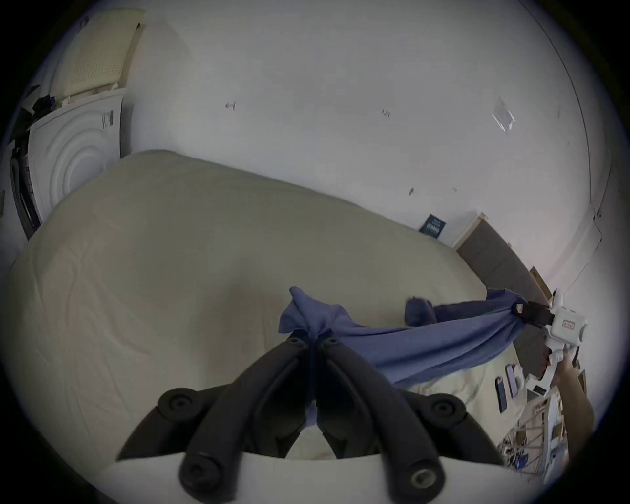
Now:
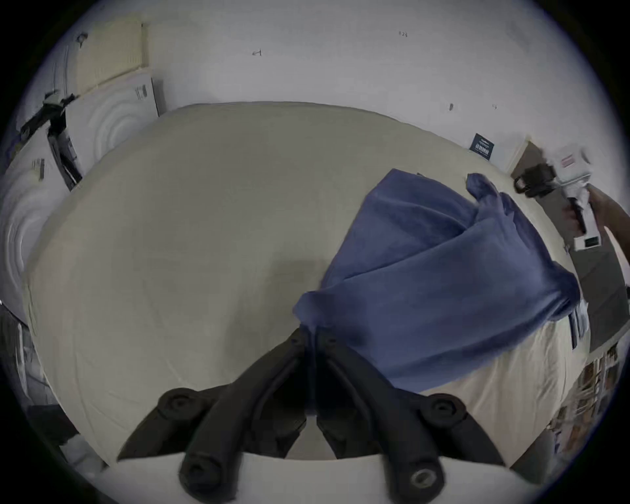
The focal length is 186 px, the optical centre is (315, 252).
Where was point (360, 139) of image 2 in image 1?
[311, 272]
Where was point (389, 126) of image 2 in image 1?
[345, 225]
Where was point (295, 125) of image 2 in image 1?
[249, 246]
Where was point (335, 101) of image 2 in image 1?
[296, 178]
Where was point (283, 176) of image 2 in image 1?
[240, 357]
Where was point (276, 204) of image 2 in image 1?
hidden
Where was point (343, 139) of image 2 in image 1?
[295, 276]
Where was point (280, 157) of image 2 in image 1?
[234, 322]
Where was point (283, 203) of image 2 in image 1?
hidden
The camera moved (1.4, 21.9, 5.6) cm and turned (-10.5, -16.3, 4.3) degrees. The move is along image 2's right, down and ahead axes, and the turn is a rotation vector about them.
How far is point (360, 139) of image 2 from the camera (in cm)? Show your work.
Same point in image 1: (311, 272)
Lens distortion: too large to triangulate
Depth ≈ 36.2 cm
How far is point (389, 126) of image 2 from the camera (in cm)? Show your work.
Same point in image 1: (345, 225)
Lens distortion: too large to triangulate
Depth ≈ 52.6 cm
